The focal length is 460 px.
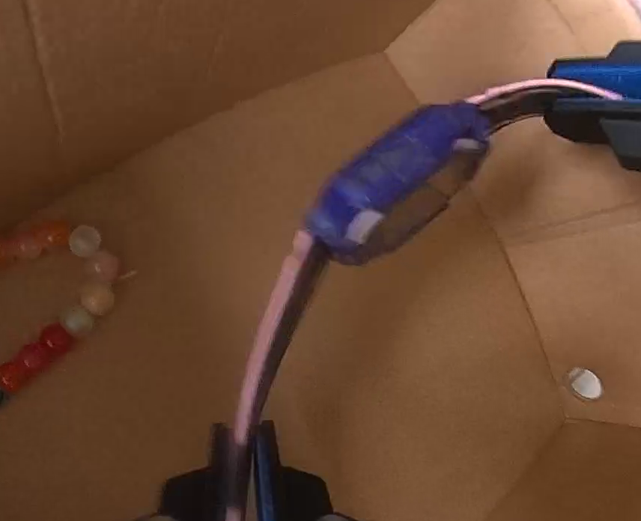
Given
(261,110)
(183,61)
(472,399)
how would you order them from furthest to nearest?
1. (472,399)
2. (261,110)
3. (183,61)

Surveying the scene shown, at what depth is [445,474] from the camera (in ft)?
0.583

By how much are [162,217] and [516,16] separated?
152 mm

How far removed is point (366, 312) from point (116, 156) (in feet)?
0.345

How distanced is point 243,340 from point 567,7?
6.60 inches

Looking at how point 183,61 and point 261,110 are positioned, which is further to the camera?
point 261,110

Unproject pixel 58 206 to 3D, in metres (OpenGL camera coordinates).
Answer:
(-0.082, 0.020, -0.130)

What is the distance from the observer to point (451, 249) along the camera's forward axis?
0.643 ft

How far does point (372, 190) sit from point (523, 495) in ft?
0.574

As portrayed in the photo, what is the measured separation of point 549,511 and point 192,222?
19.0 centimetres

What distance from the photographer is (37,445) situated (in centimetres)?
11.5

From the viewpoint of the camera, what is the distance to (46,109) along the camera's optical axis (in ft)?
0.312

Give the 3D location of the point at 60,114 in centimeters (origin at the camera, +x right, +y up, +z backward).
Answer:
(-6.4, 4.0, -10.1)

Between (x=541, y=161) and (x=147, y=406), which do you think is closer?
(x=147, y=406)

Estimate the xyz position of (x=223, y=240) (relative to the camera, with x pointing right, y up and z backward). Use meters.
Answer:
(-0.032, 0.007, -0.153)

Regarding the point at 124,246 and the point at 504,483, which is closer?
the point at 124,246

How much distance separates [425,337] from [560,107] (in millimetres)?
103

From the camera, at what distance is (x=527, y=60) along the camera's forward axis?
156 mm

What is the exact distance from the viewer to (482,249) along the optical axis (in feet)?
0.673

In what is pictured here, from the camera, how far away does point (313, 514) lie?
8.0 cm

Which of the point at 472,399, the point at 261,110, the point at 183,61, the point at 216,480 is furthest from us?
the point at 472,399

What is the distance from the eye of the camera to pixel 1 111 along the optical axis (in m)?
0.082

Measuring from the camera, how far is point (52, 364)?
0.122m
